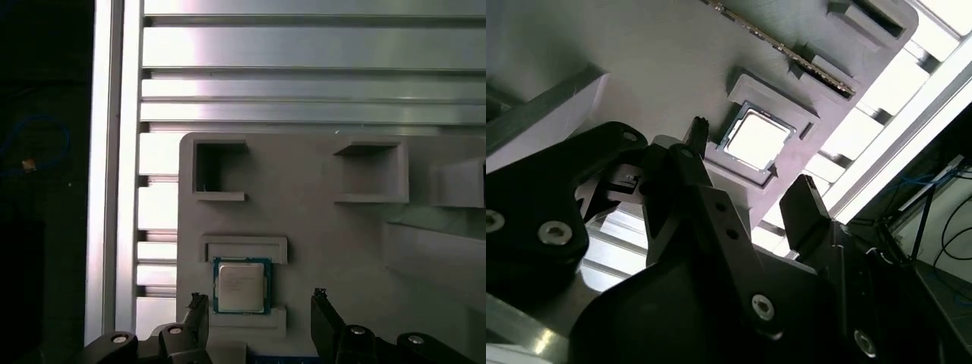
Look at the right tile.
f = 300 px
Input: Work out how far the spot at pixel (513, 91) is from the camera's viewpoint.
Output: 18.4 centimetres, roughly.
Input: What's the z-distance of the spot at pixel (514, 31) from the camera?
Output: The depth is 16.6 centimetres.
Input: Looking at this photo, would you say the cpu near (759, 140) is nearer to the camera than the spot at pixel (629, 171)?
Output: Nope.
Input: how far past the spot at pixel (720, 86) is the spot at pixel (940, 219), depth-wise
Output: That's about 101.0 centimetres.
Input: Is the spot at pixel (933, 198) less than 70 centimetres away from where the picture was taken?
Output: Nope.
